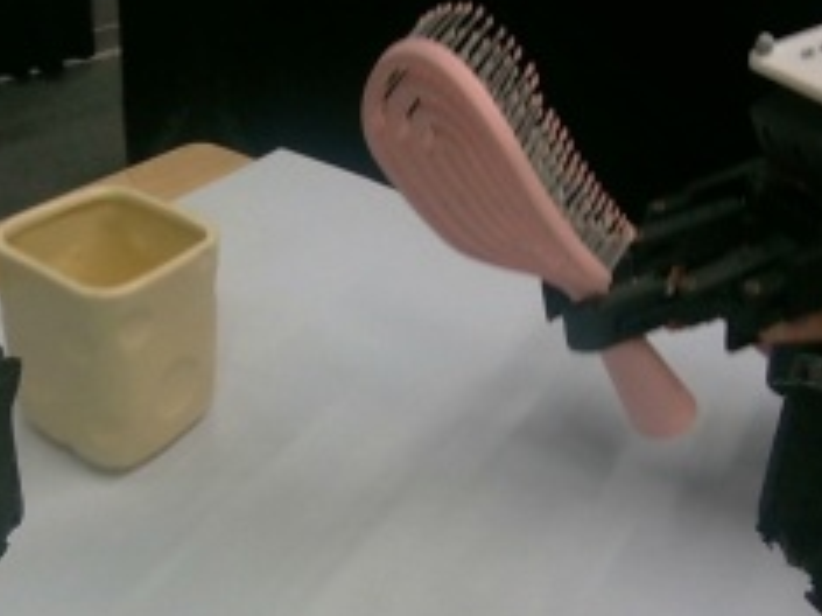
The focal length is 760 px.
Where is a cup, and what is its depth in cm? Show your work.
Location: (103, 253)
Endpoints: (103, 187), (103, 467)
Apparent span = 467 - 187 = 280 px
True span: about 13.8 cm
Depth = focal length * true span / apparent span = 760 * 13.8 / 280 = 37.5 cm
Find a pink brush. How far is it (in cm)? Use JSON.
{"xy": [480, 162], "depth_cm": 25.8}
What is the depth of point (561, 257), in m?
0.282
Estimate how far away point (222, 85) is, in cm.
147.7
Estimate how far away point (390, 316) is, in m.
0.509
